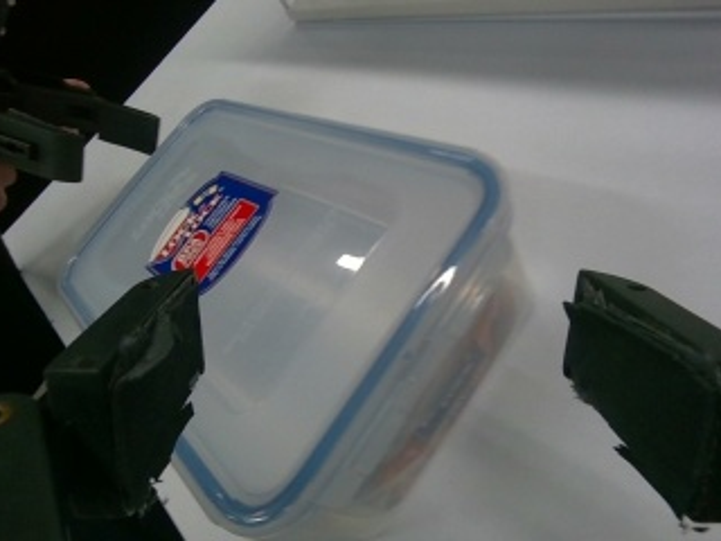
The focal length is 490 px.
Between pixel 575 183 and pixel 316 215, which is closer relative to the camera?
pixel 316 215

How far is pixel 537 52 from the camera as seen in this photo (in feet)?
0.83

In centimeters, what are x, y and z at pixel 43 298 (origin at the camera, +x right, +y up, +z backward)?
(-24.2, -2.2, -36.3)

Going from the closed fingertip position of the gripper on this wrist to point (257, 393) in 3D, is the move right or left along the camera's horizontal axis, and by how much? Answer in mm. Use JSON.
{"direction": "left", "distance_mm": 33}

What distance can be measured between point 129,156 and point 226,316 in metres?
0.33

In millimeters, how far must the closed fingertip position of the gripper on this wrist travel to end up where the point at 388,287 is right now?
21

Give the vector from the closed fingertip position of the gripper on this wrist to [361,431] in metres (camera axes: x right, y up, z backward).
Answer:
(-0.004, -0.034, -0.011)

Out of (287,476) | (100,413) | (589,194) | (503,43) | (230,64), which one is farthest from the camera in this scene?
(230,64)

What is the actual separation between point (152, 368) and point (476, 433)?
0.13 m

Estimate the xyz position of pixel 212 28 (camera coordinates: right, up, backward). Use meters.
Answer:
(-0.150, 0.246, -0.488)

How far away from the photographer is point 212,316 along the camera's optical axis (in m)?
0.16

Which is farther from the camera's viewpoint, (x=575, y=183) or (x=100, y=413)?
(x=575, y=183)

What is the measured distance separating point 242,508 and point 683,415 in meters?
0.10

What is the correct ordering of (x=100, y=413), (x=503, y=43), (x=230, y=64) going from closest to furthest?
(x=100, y=413) < (x=503, y=43) < (x=230, y=64)

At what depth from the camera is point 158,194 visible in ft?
0.73

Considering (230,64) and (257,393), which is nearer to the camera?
(257,393)

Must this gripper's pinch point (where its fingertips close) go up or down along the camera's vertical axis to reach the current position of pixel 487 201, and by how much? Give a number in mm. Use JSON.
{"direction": "up", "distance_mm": 25}

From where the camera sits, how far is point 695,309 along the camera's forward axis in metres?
0.16

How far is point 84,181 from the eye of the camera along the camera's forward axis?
0.44 m

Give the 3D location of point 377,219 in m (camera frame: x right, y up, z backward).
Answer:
(0.005, 0.015, -0.148)

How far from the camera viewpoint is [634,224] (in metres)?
0.19

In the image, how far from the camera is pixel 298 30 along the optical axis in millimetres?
399

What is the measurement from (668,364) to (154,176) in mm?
227

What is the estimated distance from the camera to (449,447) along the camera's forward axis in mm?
177

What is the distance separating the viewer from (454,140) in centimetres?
25.1

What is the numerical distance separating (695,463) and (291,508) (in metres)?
0.09

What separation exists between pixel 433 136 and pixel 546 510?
181 millimetres
